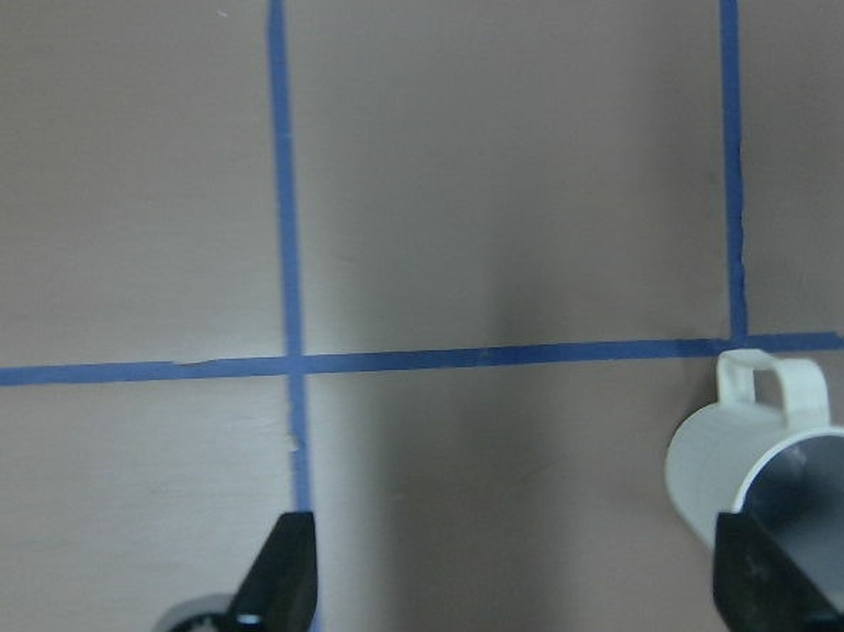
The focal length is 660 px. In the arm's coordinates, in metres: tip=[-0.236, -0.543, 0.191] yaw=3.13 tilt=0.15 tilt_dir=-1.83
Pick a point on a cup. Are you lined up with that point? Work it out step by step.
Cup: at (823, 486)
Where the gripper would land: (472, 413)
Gap right in the image ≈ 0.179 m
Gap up in the image ≈ -0.039 m
Image right, in the arm's axes = (cos(yaw), sin(yaw)) = (cos(3.13), sin(3.13)) = (-1.000, 0.012)
Image up, in the arm's axes = (-sin(yaw), cos(yaw)) = (-0.012, -1.000)
Move = gap right × image right + gap up × image up = 0.179 × (-1.000, 0.012) + (-0.039) × (-0.012, -1.000) = (-0.179, 0.041) m
Goal = tip + move = (-0.236, -0.543) + (-0.179, 0.041) = (-0.415, -0.502) m
Distance to move = √((-0.179)² + 0.041²) = 0.184 m
Lined up (within 0.02 m)? 0.184 ≥ 0.02, so no
